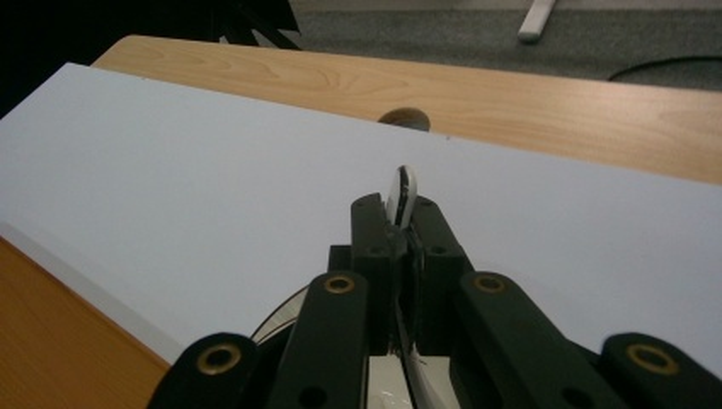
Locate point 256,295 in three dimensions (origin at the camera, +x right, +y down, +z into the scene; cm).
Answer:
(-7.0, 6.2, 24.8)

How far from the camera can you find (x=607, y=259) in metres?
0.201

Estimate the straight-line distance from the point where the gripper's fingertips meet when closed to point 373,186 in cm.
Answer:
15.9

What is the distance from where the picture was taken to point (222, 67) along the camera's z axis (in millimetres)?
464

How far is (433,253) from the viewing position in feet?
0.261

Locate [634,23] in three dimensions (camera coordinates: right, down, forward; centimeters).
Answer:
(86.3, -57.0, 115.7)

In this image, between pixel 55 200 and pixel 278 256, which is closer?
pixel 278 256

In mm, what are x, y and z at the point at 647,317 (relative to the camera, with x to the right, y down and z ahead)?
(142, 56, 182)

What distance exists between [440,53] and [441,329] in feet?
4.599

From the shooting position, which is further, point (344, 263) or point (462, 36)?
point (462, 36)

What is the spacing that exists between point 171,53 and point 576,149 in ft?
1.730

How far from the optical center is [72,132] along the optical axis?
0.434m

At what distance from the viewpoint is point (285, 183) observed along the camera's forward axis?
0.296m

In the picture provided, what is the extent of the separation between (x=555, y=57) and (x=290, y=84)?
109.1 centimetres

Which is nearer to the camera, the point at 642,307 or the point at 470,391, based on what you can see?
the point at 470,391

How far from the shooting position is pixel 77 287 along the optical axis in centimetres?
29.6

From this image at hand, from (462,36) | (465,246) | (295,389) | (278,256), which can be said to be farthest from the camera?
(462,36)

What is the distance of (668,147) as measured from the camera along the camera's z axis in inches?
9.75

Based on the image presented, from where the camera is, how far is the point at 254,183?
0.306 meters

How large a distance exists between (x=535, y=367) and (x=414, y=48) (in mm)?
1479

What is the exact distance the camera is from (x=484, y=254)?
0.221m

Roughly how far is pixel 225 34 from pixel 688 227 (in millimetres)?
1615

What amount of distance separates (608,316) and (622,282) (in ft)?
0.069

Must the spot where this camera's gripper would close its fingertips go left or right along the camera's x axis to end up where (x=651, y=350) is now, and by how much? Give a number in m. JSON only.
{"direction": "right", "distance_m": 0.035}

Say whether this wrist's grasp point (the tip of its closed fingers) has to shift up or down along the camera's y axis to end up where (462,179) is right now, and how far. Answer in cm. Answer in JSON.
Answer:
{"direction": "up", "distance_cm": 2.3}

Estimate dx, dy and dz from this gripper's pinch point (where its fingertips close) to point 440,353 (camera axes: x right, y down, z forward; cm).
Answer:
(0.8, 2.6, -3.3)

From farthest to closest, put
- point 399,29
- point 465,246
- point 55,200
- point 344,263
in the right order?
1. point 399,29
2. point 55,200
3. point 465,246
4. point 344,263
